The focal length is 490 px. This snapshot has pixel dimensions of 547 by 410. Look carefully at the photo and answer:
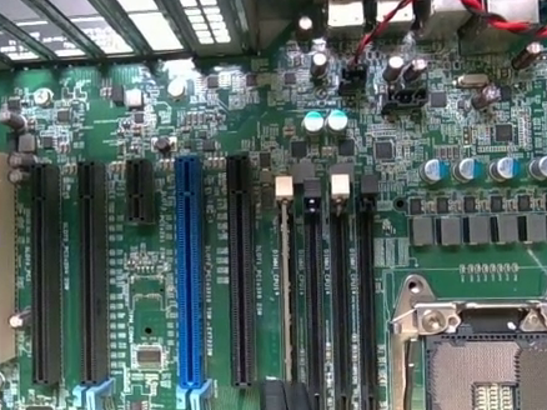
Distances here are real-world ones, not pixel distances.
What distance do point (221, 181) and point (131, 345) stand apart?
7.7 centimetres

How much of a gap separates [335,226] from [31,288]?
12.7 centimetres

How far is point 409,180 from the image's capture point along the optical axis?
0.198 meters

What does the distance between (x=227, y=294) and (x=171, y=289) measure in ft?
0.077

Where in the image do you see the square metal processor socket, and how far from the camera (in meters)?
[496, 396], 0.190 meters

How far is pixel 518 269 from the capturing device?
194mm

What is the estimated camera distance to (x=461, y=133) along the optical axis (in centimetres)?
19.8

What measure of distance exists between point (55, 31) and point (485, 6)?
155 millimetres

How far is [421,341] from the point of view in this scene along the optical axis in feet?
0.632

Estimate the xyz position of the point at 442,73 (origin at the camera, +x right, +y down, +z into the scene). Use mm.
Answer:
(67, -52, 200)

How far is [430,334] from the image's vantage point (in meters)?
0.192

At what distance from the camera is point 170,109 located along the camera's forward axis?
0.204 metres

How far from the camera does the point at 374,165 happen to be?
199 mm

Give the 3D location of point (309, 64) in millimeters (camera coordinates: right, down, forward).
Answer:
(14, -57, 202)

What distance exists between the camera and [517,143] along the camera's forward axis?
197mm
